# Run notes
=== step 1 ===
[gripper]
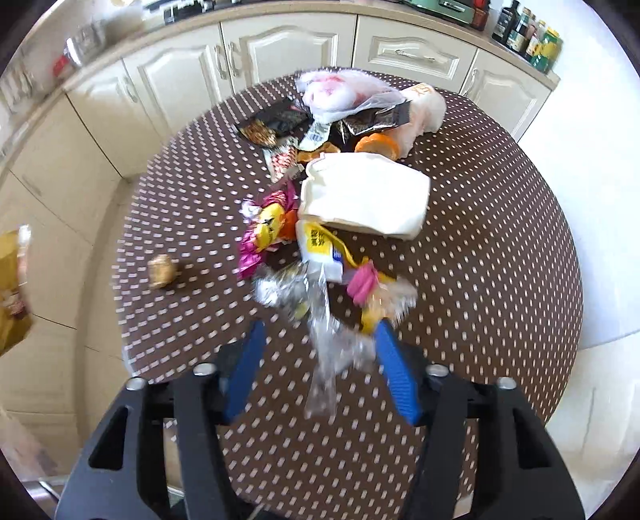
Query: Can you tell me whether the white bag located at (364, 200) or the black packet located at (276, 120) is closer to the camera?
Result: white bag
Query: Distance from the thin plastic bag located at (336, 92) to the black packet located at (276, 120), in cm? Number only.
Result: 7.6
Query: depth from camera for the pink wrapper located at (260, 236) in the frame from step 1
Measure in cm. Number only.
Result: 15.1
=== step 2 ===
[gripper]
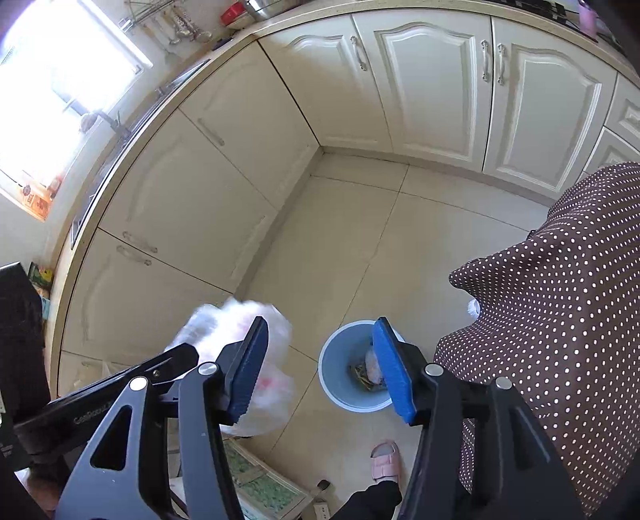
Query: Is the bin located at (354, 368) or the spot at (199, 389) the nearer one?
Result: spot at (199, 389)
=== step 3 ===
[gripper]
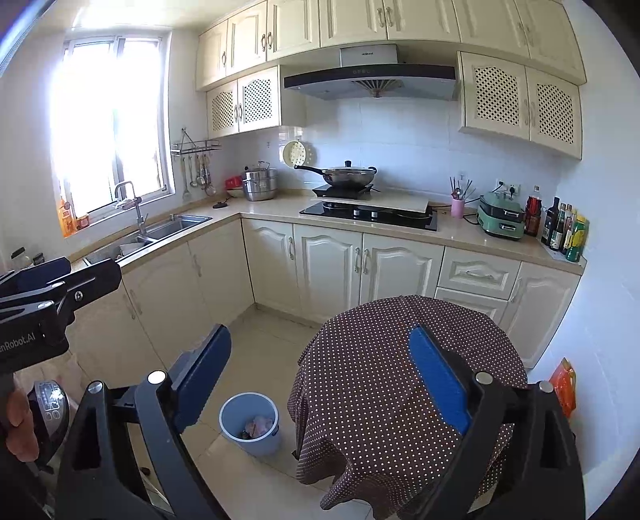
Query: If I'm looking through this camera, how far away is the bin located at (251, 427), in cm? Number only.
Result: 88.6
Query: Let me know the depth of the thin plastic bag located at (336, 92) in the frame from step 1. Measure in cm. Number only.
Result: 18.4
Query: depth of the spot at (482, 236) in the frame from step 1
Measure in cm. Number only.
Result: 19.3
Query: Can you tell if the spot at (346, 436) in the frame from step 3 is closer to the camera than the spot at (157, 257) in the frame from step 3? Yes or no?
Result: yes
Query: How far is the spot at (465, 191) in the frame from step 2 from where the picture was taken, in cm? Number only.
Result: 86.4
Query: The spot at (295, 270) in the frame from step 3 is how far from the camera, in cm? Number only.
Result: 145.1
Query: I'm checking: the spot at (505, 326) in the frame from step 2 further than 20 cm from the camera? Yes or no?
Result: yes
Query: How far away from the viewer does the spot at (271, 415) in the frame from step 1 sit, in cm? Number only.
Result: 13.8
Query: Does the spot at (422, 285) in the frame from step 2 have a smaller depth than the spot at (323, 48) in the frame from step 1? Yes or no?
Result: no
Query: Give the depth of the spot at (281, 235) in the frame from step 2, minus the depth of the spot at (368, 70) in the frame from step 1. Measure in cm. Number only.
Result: 53.9
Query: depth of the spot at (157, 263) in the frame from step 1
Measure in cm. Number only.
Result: 16.1
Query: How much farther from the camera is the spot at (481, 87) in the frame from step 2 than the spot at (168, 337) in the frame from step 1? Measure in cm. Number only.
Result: 30.8
